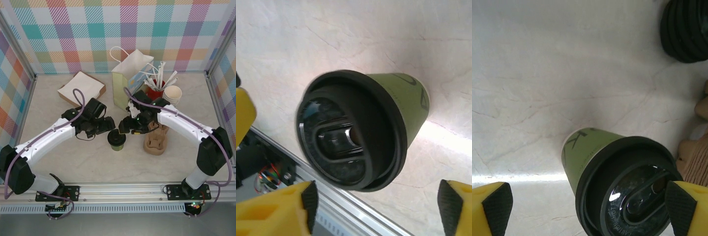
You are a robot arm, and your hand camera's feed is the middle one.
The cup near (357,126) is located 33 mm from the end effector's fingertips.
